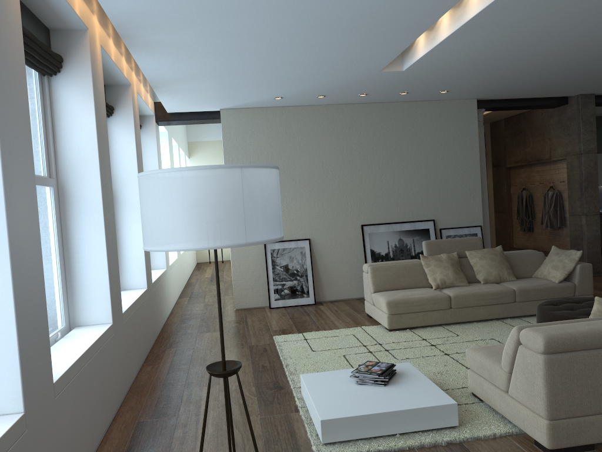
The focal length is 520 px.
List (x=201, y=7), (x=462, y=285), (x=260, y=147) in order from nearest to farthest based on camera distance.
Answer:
1. (x=201, y=7)
2. (x=462, y=285)
3. (x=260, y=147)

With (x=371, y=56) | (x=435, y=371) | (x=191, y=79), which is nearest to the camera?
(x=435, y=371)

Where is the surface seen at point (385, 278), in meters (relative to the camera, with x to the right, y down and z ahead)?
(1.04, 0.65, 6.43)

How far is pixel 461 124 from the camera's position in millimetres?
8223

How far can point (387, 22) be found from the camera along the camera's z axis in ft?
14.4

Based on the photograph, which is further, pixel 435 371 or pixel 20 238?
pixel 435 371

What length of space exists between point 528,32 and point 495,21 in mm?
591

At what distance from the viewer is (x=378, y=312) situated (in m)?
6.18

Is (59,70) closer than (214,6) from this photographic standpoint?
No

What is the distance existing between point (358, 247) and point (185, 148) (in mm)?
7355

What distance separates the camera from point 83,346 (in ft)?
11.4

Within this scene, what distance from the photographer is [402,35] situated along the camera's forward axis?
4746 mm

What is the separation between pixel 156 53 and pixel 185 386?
3024 mm

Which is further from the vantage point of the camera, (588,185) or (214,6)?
(588,185)

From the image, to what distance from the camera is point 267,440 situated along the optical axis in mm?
3415

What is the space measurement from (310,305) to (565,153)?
5.15 m

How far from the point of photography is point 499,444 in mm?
3161

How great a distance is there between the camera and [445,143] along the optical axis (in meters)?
8.20

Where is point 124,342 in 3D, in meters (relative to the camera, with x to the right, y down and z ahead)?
(-1.54, 1.02, 4.57)

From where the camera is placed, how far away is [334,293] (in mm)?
8034

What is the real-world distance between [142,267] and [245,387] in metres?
2.23

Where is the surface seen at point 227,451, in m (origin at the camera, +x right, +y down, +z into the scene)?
(-0.47, 1.43, 3.30)

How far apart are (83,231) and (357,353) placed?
2780mm
